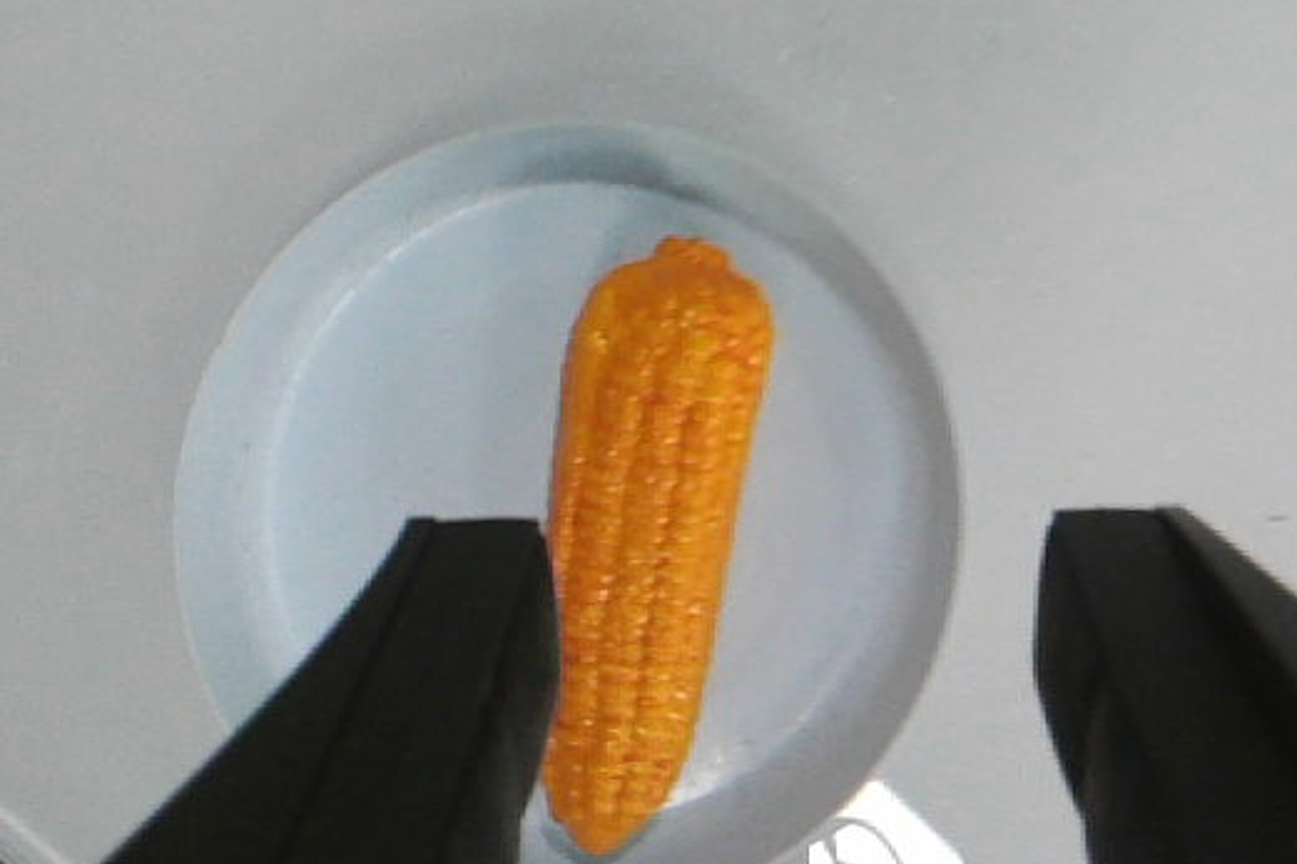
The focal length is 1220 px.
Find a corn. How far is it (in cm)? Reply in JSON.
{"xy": [646, 529], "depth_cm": 26.9}
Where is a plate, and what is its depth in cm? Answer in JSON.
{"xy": [304, 432], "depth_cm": 30.3}
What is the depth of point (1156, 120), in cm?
30.5
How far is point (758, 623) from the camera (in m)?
0.305
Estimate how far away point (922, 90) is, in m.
0.306
